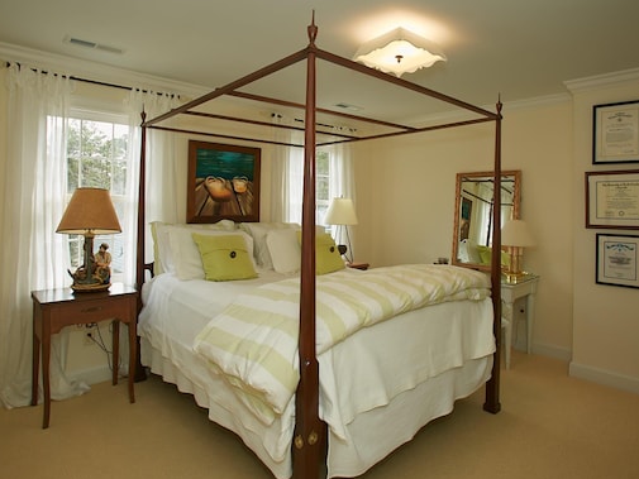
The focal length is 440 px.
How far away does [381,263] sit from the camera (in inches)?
207

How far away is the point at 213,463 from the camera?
226cm

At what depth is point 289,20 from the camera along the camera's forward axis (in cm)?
243

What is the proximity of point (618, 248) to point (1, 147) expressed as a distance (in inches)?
172

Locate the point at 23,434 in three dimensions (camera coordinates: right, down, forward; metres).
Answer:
(-1.69, 1.12, 2.54)

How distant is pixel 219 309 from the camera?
2.47 meters

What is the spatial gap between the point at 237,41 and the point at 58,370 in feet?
8.19

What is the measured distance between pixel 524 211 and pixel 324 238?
6.31ft

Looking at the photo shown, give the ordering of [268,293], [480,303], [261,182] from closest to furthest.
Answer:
1. [268,293]
2. [480,303]
3. [261,182]

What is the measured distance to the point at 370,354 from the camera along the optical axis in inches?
77.3

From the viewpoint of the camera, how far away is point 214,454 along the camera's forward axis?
2.34 m

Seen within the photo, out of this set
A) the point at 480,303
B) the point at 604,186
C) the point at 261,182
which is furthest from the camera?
the point at 261,182

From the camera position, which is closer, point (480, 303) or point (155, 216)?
point (480, 303)

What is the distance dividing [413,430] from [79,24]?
287 cm

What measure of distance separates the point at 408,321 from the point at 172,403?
1749mm

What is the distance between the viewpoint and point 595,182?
334cm

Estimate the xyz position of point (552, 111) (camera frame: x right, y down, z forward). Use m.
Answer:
(2.06, -1.13, 3.82)

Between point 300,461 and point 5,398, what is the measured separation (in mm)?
2249

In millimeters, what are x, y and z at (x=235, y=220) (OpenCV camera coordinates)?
(-740, -166, 3933)

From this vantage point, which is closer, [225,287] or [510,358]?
[225,287]

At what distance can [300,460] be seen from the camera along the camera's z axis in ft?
5.62

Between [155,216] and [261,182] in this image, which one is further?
[261,182]

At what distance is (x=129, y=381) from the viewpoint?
9.65 feet
